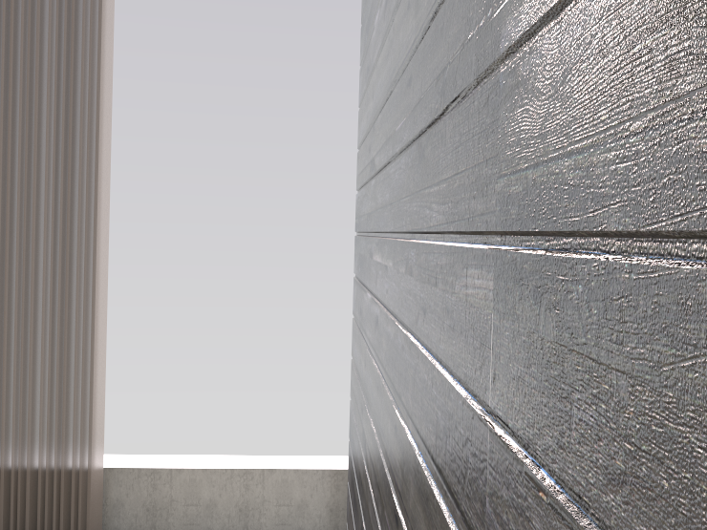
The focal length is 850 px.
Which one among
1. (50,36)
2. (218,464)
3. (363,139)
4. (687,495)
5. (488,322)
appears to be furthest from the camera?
(218,464)

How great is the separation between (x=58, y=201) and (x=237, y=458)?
1.16m

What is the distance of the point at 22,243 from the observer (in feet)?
9.85

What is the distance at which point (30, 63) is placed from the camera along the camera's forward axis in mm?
2967

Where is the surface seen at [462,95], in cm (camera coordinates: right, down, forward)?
(10, -16, 77)

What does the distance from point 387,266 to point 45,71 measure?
203cm

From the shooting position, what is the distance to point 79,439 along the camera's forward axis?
3045 mm

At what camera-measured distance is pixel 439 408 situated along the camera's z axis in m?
0.84

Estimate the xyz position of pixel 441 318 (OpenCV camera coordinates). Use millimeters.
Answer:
(88, 53, 839)

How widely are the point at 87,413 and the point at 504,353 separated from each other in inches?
107

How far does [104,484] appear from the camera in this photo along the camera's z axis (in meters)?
3.11

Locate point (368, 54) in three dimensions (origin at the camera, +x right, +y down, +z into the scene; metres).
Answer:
(0.04, -0.54, 2.16)

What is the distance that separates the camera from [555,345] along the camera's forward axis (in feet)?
1.47

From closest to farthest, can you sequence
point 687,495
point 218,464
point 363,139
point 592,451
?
point 687,495 → point 592,451 → point 363,139 → point 218,464

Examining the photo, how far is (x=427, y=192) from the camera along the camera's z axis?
968mm

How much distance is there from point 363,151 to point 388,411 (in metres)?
1.03

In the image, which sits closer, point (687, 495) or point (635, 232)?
point (687, 495)

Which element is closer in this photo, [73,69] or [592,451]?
[592,451]

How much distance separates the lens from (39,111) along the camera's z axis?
2.98 meters

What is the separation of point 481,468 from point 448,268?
0.23 m

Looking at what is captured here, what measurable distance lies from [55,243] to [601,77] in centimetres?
286

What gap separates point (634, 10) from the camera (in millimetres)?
346
